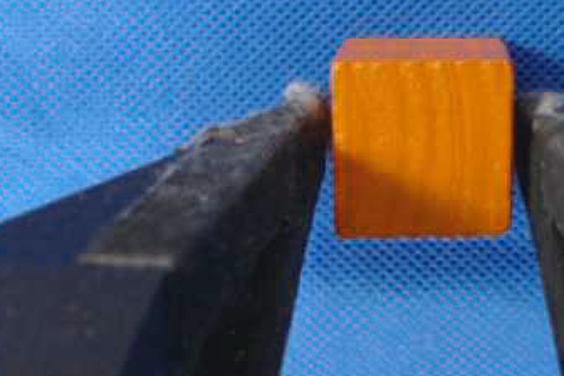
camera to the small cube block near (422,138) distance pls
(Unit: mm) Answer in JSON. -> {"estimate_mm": 164}
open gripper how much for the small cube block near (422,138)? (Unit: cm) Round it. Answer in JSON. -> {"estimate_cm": 3}
